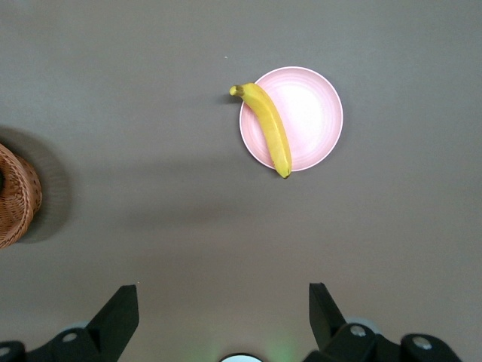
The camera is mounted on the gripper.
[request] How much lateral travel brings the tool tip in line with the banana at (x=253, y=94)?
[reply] Approximately 3cm to the right.
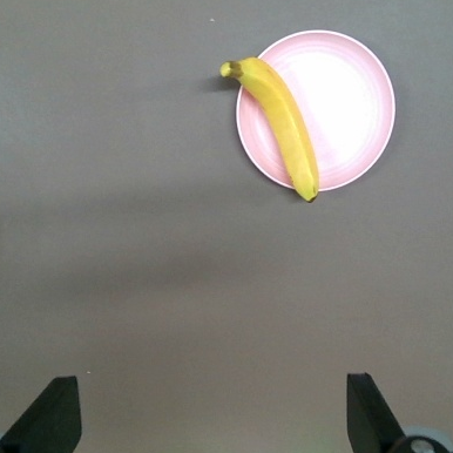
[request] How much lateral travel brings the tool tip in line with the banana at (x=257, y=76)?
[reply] Approximately 3cm to the right.
